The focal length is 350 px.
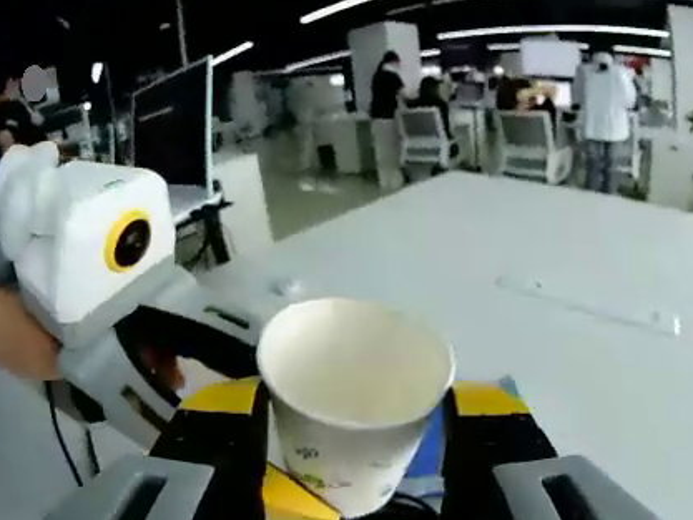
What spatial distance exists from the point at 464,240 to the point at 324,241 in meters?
0.283

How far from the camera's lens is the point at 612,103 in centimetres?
181.2

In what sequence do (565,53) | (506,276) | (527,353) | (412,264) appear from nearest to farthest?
1. (527,353)
2. (506,276)
3. (412,264)
4. (565,53)

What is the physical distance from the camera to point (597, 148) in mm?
2069

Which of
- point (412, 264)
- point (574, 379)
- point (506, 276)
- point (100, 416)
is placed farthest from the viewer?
point (412, 264)

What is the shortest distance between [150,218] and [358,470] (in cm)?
12.2

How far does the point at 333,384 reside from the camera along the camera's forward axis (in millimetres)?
103

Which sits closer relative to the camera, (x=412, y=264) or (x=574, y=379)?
(x=574, y=379)

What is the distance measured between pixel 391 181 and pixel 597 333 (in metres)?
3.414

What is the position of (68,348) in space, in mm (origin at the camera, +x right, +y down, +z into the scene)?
(-116, 40, 110)

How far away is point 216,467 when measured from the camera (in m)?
0.061

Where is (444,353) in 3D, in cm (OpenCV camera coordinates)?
(3.2, 3.1, 11.1)

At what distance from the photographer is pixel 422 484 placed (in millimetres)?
239

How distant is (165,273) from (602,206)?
94.8 cm

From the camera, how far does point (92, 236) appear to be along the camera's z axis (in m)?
0.101

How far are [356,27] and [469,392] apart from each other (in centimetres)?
582.4

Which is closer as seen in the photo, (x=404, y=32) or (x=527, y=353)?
(x=527, y=353)

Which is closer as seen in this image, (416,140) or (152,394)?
(152,394)

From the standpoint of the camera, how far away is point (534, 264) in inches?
21.14

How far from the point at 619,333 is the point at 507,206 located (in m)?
0.505

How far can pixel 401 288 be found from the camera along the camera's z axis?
532 millimetres

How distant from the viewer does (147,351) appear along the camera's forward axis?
16.2 centimetres

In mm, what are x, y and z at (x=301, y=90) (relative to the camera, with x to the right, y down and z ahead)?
(-676, -2508, 4755)
